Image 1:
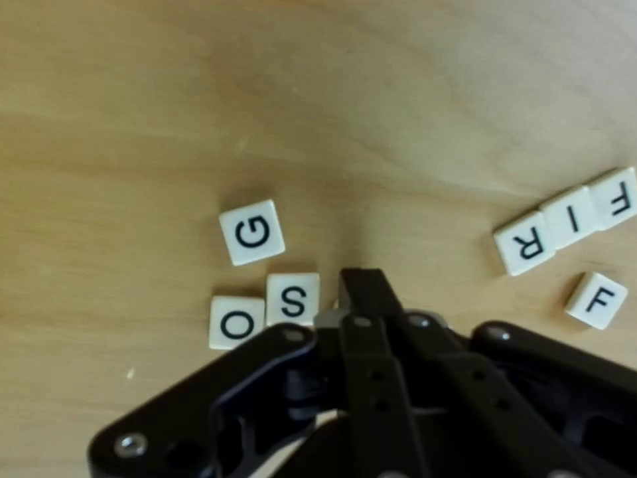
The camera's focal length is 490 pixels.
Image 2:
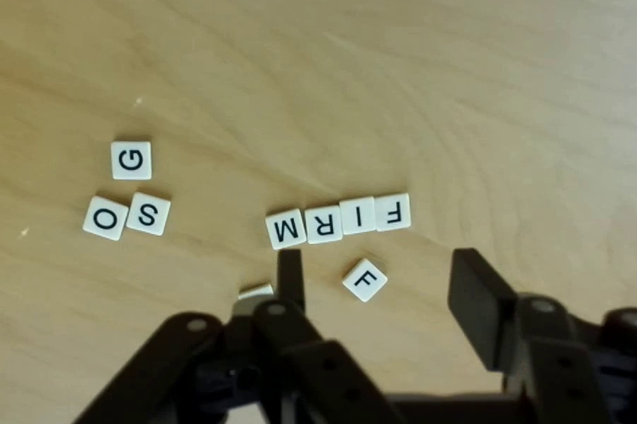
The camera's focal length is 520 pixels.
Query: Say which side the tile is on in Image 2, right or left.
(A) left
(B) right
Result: A
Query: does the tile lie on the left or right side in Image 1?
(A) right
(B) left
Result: A
